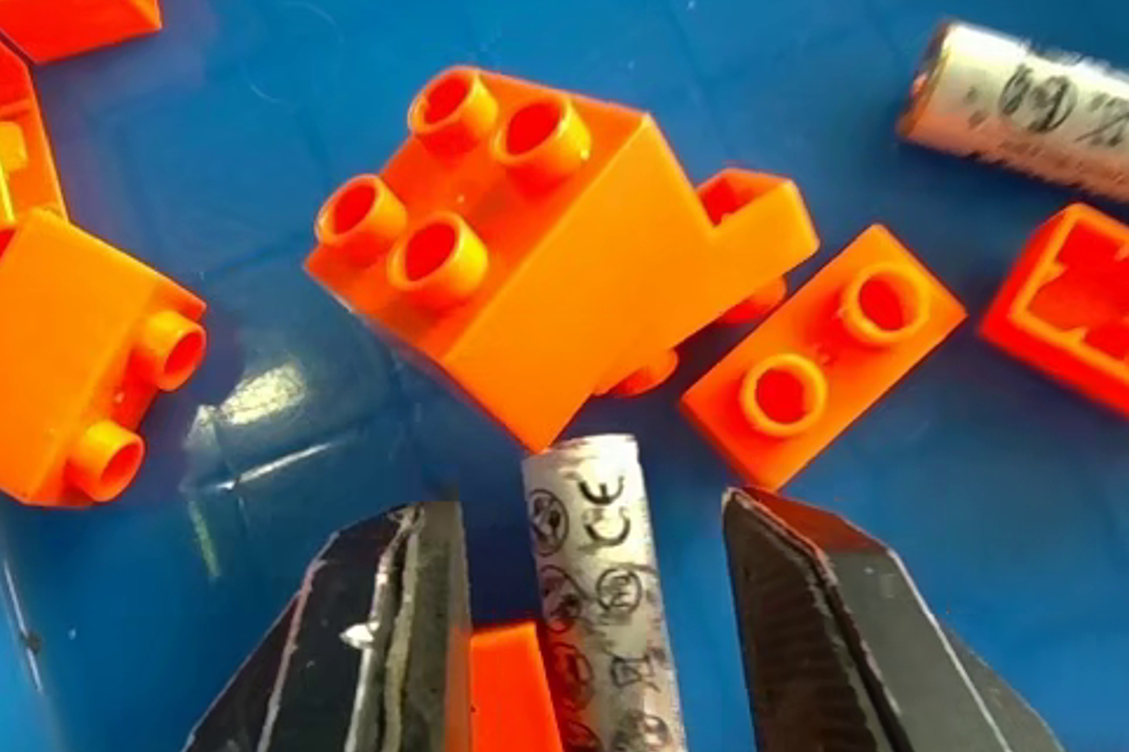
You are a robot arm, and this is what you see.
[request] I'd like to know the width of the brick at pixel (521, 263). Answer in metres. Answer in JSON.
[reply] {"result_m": 0.04}
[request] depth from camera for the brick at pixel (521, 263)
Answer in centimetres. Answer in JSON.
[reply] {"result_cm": 9}
